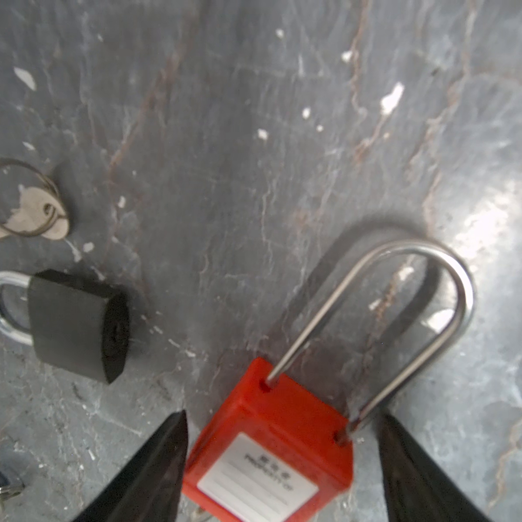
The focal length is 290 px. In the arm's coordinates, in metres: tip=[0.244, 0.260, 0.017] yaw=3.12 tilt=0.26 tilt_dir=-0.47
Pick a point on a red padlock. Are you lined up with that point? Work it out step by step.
Red padlock: at (272, 452)
Going straight down, the gripper lands at: (278, 428)
Offset right in the image ≈ 0.001 m
Offset up in the image ≈ 0.006 m (measured parallel to the ground, though from here the point appears below the landing spot)
Image right, in the arm's axes = (cos(yaw), sin(yaw)) = (cos(3.12), sin(3.12)) = (-1.000, 0.022)
Image up, in the arm's axes = (-sin(yaw), cos(yaw)) = (-0.022, -1.000)
Move = offset right · image right + offset up · image up = 0.001 · (-1.000, 0.022) + 0.006 · (-0.022, -1.000) = (-0.001, -0.006) m
Goal = tip + move = (0.244, 0.260) + (-0.001, -0.006) = (0.243, 0.254) m
Distance to move = √((-0.001)² + (-0.006)²) = 0.006 m
Lined up (within 0.02 m)? 0.006 < 0.02, so yes
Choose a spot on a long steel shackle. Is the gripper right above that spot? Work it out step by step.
Long steel shackle: at (467, 293)
Going straight down, the gripper lands at: (278, 428)
Offset right in the image ≈ 0.048 m
Offset up in the image ≈ 0.047 m
Image right, in the arm's axes = (cos(yaw), sin(yaw)) = (cos(3.12), sin(3.12)) = (-1.000, 0.022)
Image up, in the arm's axes = (-sin(yaw), cos(yaw)) = (-0.022, -1.000)
Move = offset right · image right + offset up · image up = 0.048 · (-1.000, 0.022) + 0.047 · (-0.022, -1.000) = (-0.049, -0.046) m
Goal = tip + move = (0.244, 0.260) + (-0.049, -0.046) = (0.195, 0.214) m
Distance to move = √((-0.049)² + (-0.046)²) = 0.067 m
Lined up (within 0.02 m)? 0.067 ≥ 0.02, so no
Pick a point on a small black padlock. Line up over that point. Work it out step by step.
Small black padlock: at (77, 322)
Going straight down, the gripper lands at: (278, 428)
Offset right in the image ≈ -0.065 m
Offset up in the image ≈ 0.031 m
Image right, in the arm's axes = (cos(yaw), sin(yaw)) = (cos(3.12), sin(3.12)) = (-1.000, 0.022)
Image up, in the arm's axes = (-sin(yaw), cos(yaw)) = (-0.022, -1.000)
Move = offset right · image right + offset up · image up = -0.065 · (-1.000, 0.022) + 0.031 · (-0.022, -1.000) = (0.064, -0.032) m
Goal = tip + move = (0.244, 0.260) + (0.064, -0.032) = (0.308, 0.228) m
Distance to move = √(0.064² + (-0.032)²) = 0.072 m
Lined up before moving (within 0.02 m)? 0.072 ≥ 0.02, so no
